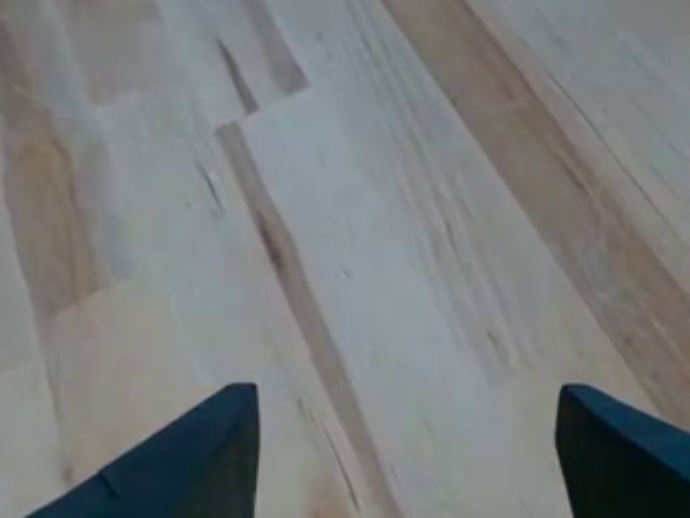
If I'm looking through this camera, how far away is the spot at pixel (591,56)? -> 27.7 cm.
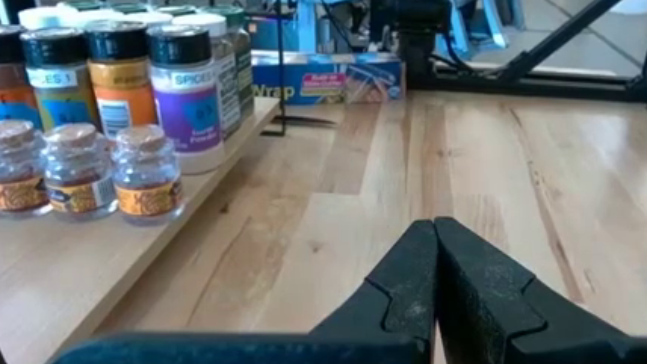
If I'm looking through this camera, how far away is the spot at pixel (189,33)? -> 36.4 cm.
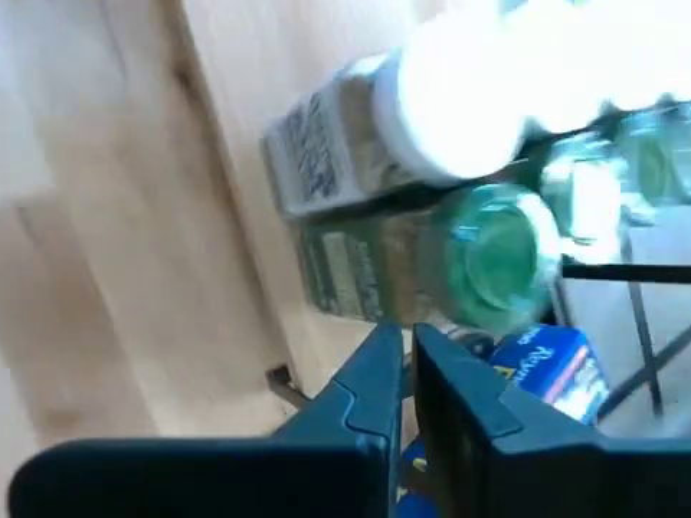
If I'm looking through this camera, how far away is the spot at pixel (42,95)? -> 20.9 cm.
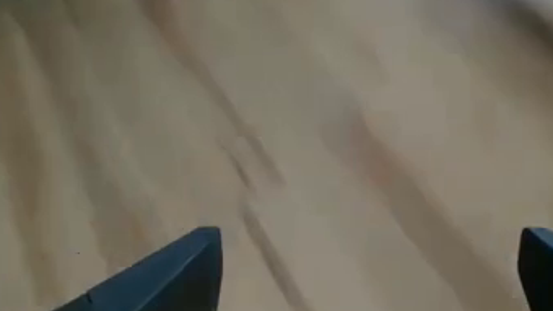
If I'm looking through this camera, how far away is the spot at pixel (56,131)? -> 43.7 cm.
